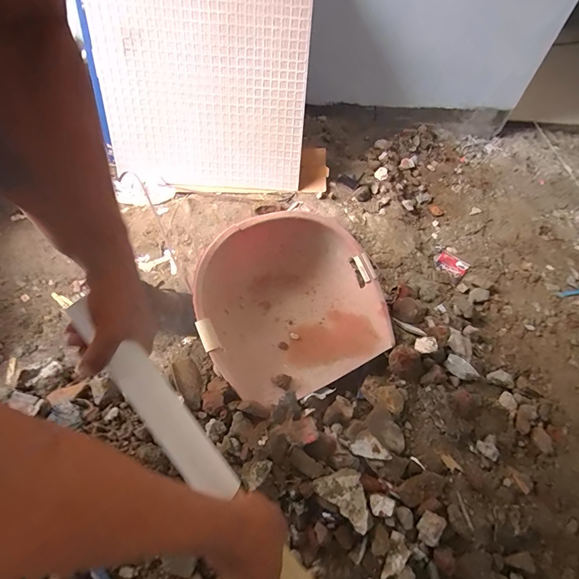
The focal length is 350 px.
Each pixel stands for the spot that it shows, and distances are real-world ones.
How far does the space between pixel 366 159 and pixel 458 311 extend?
65.0 cm

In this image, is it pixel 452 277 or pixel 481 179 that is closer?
pixel 452 277

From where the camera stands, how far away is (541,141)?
1.46m

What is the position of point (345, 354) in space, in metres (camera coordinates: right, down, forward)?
(0.133, 0.155, 0.835)

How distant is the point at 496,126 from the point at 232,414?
1498 mm

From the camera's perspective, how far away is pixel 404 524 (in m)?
0.65

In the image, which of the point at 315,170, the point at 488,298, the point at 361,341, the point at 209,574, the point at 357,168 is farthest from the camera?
the point at 357,168

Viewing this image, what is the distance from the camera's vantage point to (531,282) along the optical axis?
3.615 ft

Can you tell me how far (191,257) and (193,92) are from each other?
0.48 metres

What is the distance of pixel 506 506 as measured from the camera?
0.70 m

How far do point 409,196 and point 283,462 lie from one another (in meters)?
1.01

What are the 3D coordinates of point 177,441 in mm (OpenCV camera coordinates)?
(-123, 168, 387)

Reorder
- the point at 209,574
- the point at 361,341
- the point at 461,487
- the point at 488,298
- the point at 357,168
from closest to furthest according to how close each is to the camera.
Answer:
1. the point at 209,574
2. the point at 461,487
3. the point at 361,341
4. the point at 488,298
5. the point at 357,168

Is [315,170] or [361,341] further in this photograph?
[315,170]

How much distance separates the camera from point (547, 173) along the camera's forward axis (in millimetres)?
1386

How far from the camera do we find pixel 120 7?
2.962 ft

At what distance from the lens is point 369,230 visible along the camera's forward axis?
43.98 inches

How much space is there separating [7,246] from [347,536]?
112.3cm

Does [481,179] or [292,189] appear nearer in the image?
[292,189]

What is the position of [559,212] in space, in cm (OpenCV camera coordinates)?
(98.3, -28.2, 127.6)

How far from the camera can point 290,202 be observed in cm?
115.0

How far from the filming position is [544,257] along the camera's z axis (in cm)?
115.4

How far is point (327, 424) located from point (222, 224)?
64.1cm
